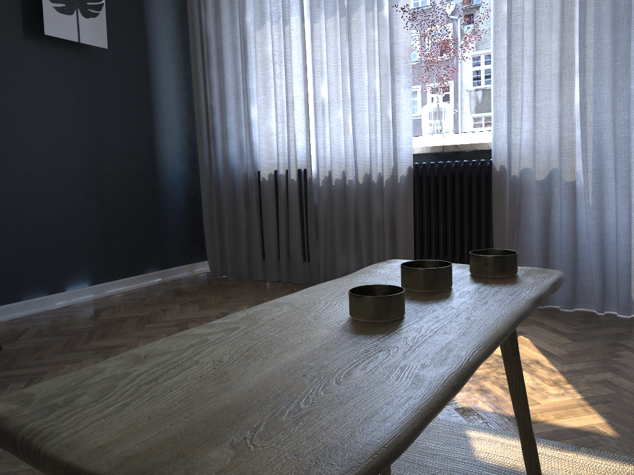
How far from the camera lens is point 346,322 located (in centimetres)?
61

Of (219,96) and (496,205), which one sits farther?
(219,96)

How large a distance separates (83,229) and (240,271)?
104 centimetres

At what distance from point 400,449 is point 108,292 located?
3428mm

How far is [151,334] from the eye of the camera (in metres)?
2.55

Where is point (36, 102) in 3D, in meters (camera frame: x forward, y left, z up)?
(3.08, 1.57, 0.80)

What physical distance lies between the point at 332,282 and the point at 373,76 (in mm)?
2451

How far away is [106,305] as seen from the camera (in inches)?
126

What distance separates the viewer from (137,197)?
3.68 meters

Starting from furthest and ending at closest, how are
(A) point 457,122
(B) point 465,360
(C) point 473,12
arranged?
(A) point 457,122
(C) point 473,12
(B) point 465,360

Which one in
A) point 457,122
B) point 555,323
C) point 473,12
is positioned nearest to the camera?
point 555,323

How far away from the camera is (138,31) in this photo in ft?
12.0

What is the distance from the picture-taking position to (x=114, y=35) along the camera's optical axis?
3491 mm

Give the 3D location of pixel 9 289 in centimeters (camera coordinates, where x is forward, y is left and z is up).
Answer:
(299, 167, -24)

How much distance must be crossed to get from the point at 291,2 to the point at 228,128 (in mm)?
912

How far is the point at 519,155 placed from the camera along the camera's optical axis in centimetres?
270

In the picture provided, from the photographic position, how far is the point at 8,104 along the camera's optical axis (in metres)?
2.95

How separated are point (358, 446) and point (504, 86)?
107 inches

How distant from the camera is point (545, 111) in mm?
2610

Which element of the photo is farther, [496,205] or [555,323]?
[496,205]

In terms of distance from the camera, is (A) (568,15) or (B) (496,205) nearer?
(A) (568,15)

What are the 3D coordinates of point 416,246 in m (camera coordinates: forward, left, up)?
(3.12, -0.56, 0.00)

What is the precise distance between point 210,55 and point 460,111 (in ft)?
5.68
